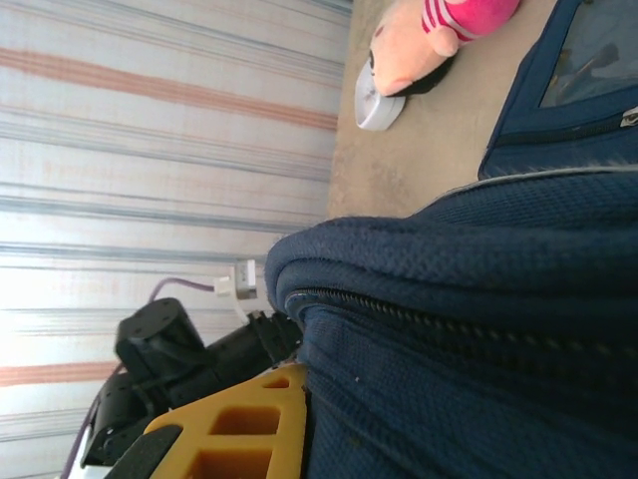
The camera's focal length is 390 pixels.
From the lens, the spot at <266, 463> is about 59 millimetres away.
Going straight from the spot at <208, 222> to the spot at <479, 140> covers 523 millimetres.
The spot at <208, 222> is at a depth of 755 millimetres.
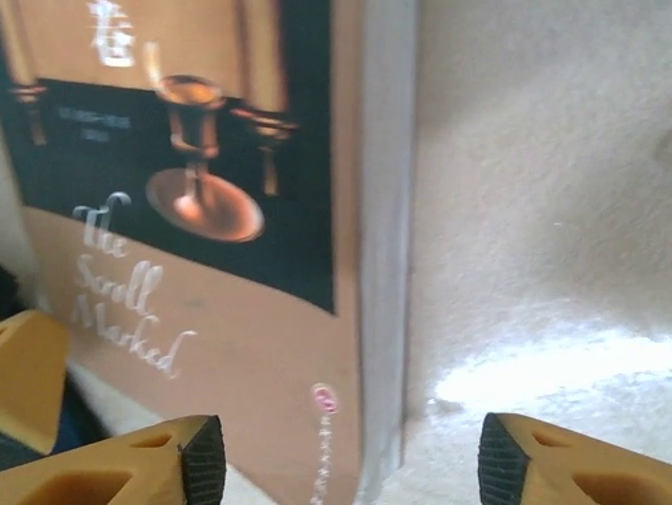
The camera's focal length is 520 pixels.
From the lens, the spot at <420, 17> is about 98 millimetres away.
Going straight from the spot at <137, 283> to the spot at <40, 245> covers 49 millimetres.
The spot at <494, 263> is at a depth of 110 millimetres.
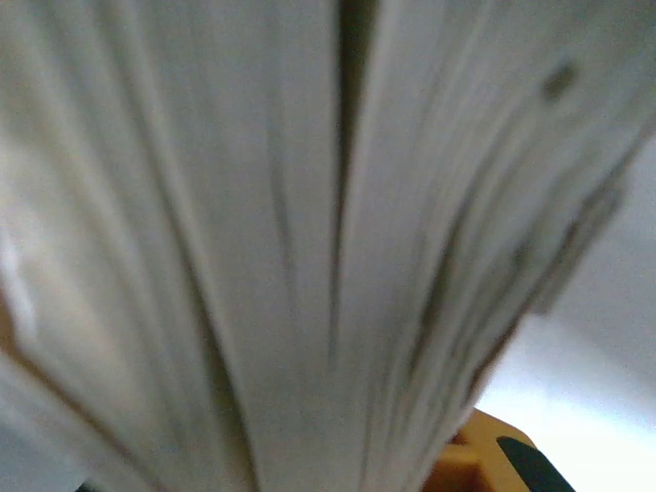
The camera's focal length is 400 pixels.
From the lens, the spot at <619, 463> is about 133 millimetres away.
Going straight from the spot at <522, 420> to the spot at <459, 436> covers 118 millimetres.
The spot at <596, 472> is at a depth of 139 millimetres.
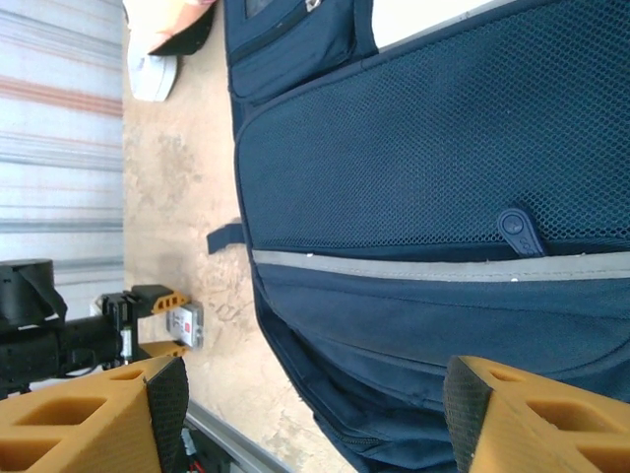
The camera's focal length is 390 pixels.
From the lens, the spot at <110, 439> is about 62 millimetres away.
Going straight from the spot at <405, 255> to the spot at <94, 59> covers 759 millimetres.
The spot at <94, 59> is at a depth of 703 millimetres.
